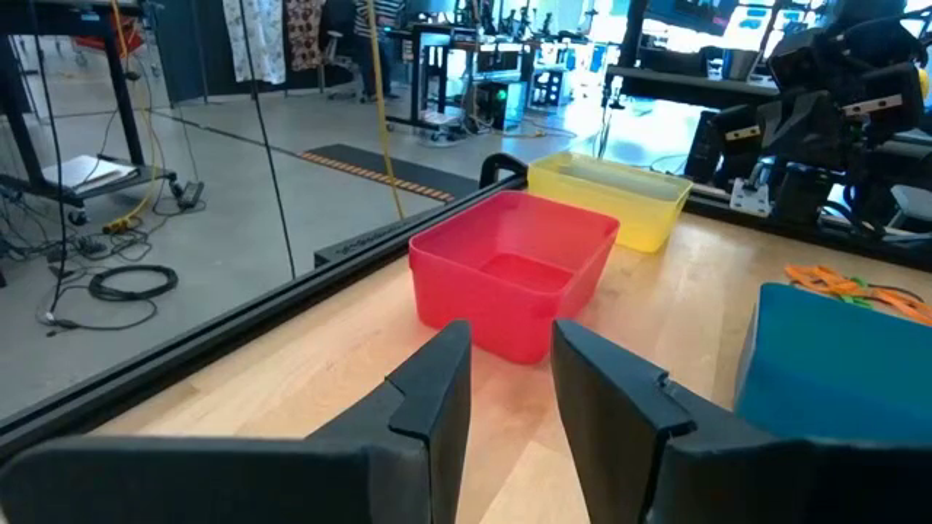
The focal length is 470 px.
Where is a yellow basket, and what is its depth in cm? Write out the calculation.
Location: (584, 189)
Endpoints: (529, 183), (677, 218)
Size in the image = sqrt((677 - 529)^2 + (218 - 183)^2) = 152 px
Actual size: about 17.7 cm
Depth = focal length * actual size / size in the image = 470 * 17.7 / 152 = 54.7 cm
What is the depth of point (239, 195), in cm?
291.2
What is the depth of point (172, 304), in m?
1.852
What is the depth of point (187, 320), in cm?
176.3
